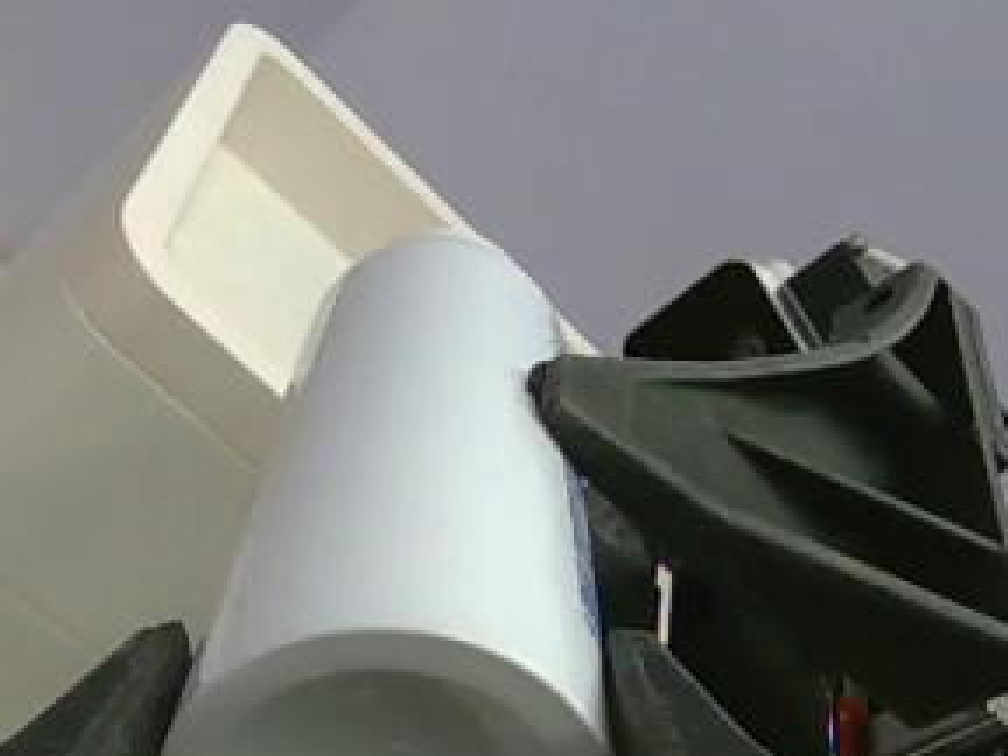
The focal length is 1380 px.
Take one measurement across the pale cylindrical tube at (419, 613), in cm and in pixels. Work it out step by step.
Actual size ≈ 3.9 cm
Endpoints: (209, 638), (591, 593)
Size in the image = sqrt((591 - 209)^2 + (638 - 593)^2) = 385 px
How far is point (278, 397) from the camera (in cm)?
35.7
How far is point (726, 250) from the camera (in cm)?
76.0
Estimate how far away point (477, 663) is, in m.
0.118
